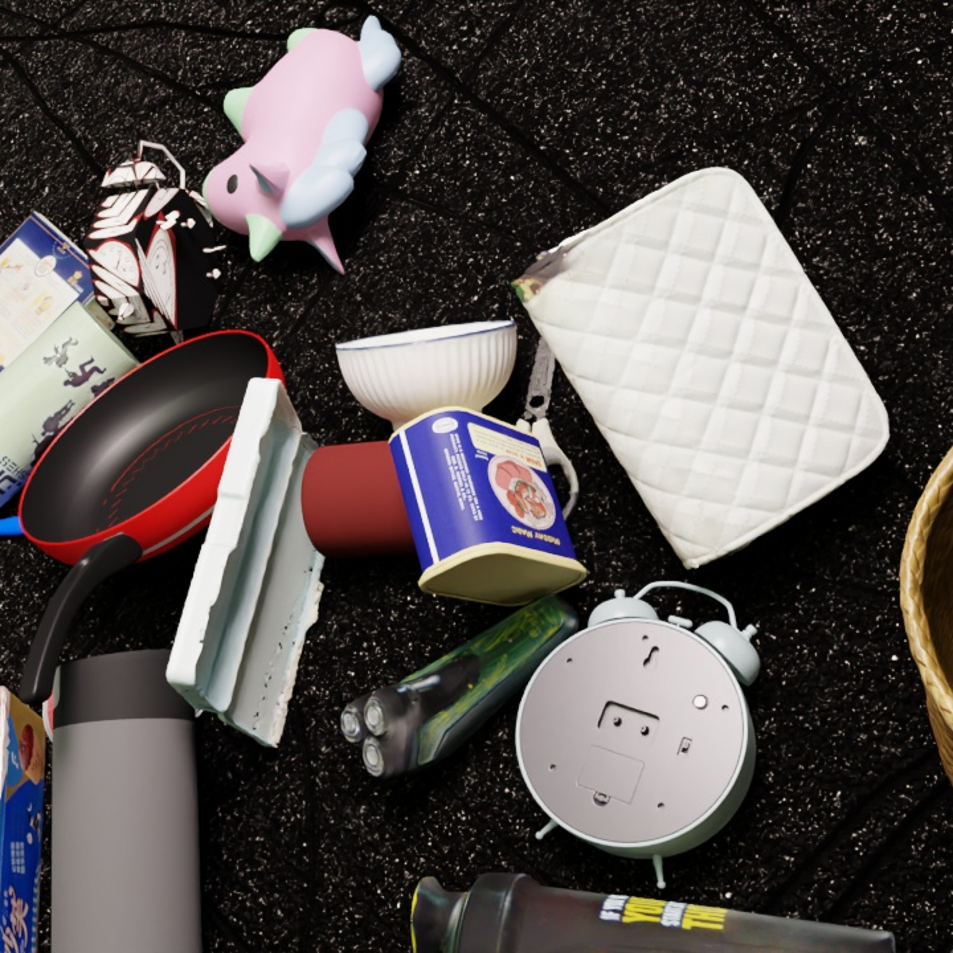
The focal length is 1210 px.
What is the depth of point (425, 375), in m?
0.76
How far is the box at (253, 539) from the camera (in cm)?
74.8
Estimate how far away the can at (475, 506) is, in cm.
70.3
